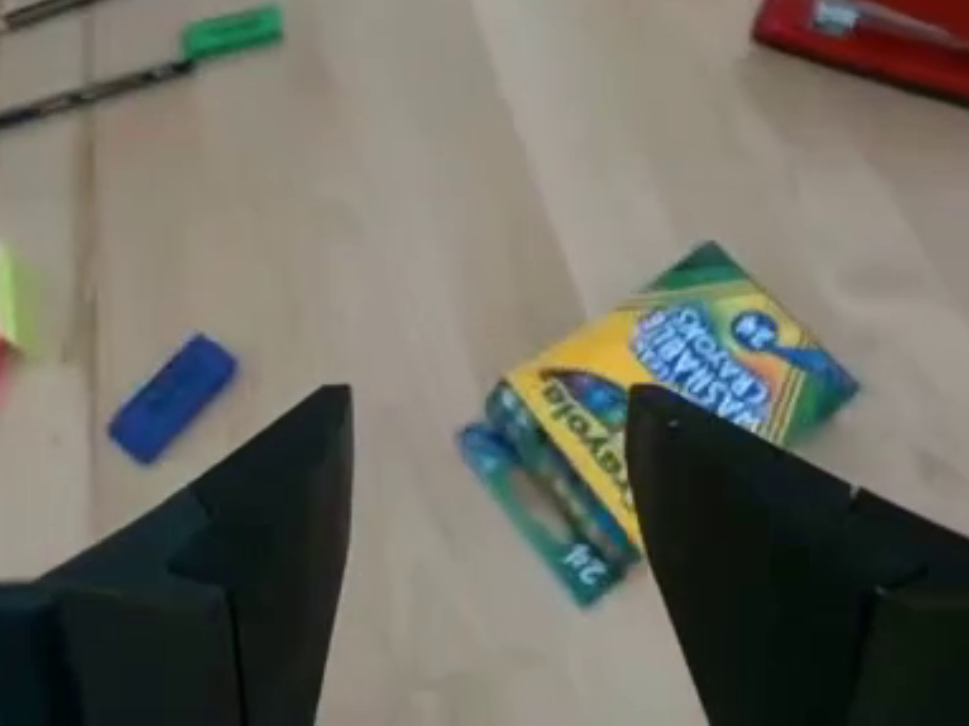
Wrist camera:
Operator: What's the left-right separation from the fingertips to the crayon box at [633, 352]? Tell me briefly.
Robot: Maybe 2.6 inches to the right.
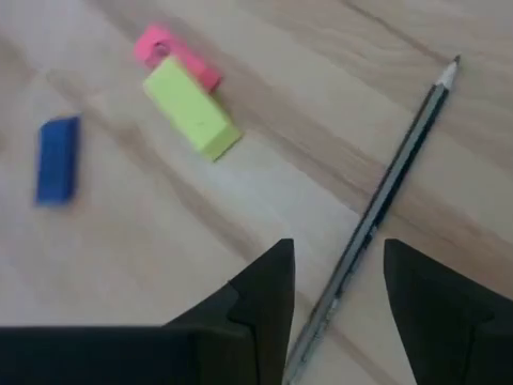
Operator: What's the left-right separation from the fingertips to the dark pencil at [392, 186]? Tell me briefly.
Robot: Maybe 0.9 inches to the right.
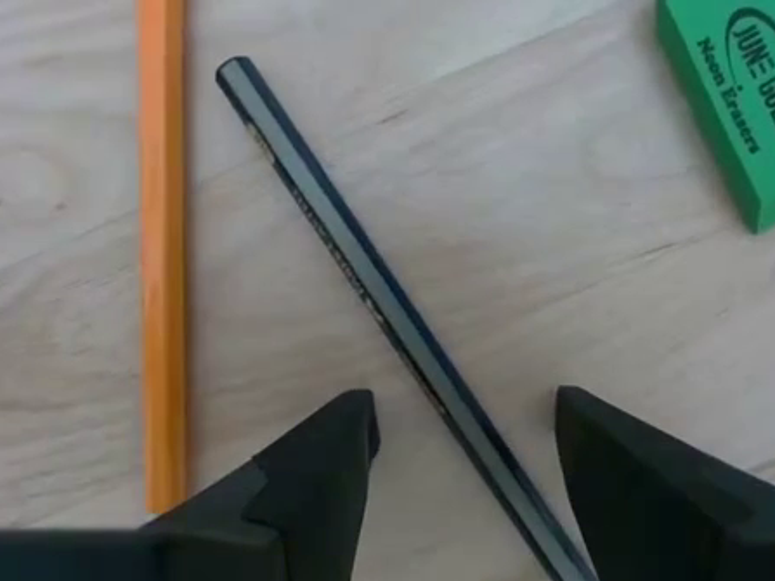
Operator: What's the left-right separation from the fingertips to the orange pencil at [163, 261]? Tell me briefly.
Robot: Maybe 2.0 inches to the left.
